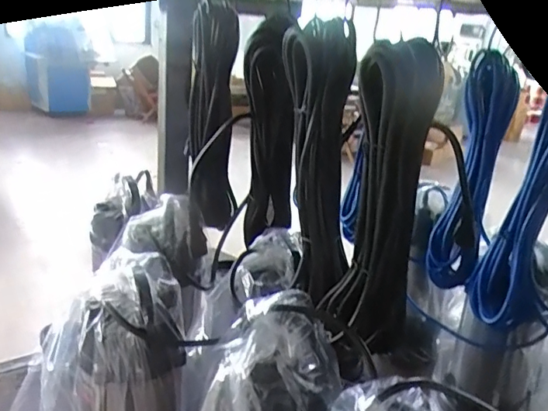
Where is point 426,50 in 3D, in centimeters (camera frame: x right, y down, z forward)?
(13.7, -13.9, 45.9)

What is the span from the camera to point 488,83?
2.575ft

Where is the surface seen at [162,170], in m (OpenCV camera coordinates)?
(-0.220, -0.070, 1.010)

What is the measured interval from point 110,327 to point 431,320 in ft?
2.389

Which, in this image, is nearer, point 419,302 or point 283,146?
point 283,146

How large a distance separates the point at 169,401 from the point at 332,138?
0.379 meters

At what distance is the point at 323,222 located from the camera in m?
0.627

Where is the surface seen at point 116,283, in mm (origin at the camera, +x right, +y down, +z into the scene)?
(-191, 94, 618)

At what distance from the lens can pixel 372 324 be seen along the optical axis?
576 millimetres

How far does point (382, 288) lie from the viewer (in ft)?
1.819

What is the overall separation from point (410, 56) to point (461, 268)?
0.483m

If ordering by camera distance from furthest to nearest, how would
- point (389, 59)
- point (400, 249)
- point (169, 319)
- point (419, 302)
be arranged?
1. point (419, 302)
2. point (169, 319)
3. point (400, 249)
4. point (389, 59)

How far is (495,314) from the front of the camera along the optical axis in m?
0.748

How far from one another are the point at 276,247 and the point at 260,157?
0.131m

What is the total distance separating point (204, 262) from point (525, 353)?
0.534 meters

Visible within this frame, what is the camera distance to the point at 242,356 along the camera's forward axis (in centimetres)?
52.0

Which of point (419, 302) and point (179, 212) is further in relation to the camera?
point (419, 302)

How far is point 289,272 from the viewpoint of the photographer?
0.698 meters

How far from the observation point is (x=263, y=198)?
30.97 inches

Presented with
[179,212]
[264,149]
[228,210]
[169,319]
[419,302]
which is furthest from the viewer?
[419,302]

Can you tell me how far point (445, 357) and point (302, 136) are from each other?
57.0 cm

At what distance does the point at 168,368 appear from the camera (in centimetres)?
60.7

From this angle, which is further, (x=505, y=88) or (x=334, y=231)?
(x=505, y=88)
